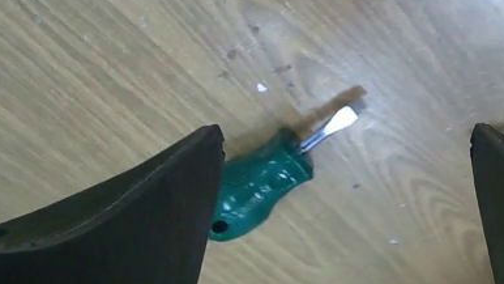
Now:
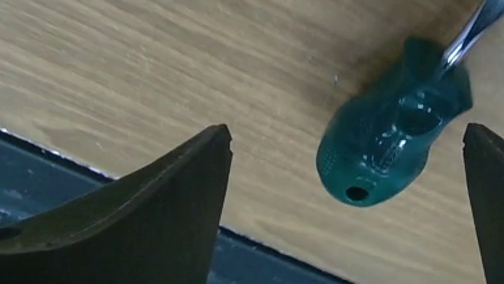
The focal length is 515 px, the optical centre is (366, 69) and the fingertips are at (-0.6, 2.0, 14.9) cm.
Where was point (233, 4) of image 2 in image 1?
[165, 76]
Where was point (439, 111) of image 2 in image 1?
[294, 175]
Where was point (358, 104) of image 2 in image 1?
[233, 164]
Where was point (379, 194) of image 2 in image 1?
[232, 232]
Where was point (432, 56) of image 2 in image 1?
[295, 142]
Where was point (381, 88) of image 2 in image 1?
[252, 156]
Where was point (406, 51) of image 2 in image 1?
[280, 134]
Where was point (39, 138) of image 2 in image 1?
out of view
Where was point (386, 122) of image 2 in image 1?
[255, 175]
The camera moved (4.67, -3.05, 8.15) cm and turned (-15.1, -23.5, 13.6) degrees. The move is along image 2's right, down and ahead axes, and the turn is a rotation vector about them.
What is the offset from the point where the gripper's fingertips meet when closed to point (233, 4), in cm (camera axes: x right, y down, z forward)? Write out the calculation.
In image 1: (165, 76)
Lens distortion: small
With the camera's turn undone = (165, 76) rotated by (15.1, 23.5, -13.6) degrees = (374, -38)
Parallax in x = 374 − 233 = 141 px
Pixels from centre = 374 − 366 = 8 px
Depth = (focal length × move right − pixels from centre × move ahead) / parallax = (515 × 4.67 − 8 × 8.15) / 141 = (2405.05 − 65.2) / 141 = 2339.85 / 141 = 16.6 cm
Right of the camera = (x − centre x) × depth / focal length = (233 − 366) × 16.6 / 515 = -4.3 cm
Down from the camera = (y − centre y) × depth / focal length = (4 − 69) × 16.6 / 515 = -2.1 cm
Offset = (right, down, depth) − fingertips = (-4.3, -2.1, 16.6) − (-0.6, 2.0, 14.9) = (-3.7, -4.1, 1.7) cm
Is that point where the fingertips would close? no
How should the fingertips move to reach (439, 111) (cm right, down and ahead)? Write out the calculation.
In image 1: (294, 175)
Lens distortion: small
With the camera's turn undone = (294, 175) rotated by (15.1, 23.5, -13.6) degrees = (519, 27)
Parallax in y = 27 − 111 = -84 px
Pixels from centre = 27 − 69 = -42 px
Depth = (focal length × move down − pixels from centre × move ahead) / parallax = (515 × (-3.05) − (-42) × 8.15) / (-84) = (-1570.75 − (-342.3)) / (-84) = -1228.45 / (-84) = 14.6 cm
Right of the camera = (x − centre x) × depth / focal length = (439 − 366) × 14.6 / 515 = 2.1 cm
Down from the camera = (y − centre y) × depth / focal length = (111 − 69) × 14.6 / 515 = 1.2 cm
Offset = (right, down, depth) − fingertips = (2.1, 1.2, 14.6) − (-0.6, 2.0, 14.9) = (2.7, -0.8, -0.3) cm
Is that point where the fingertips would close? maybe
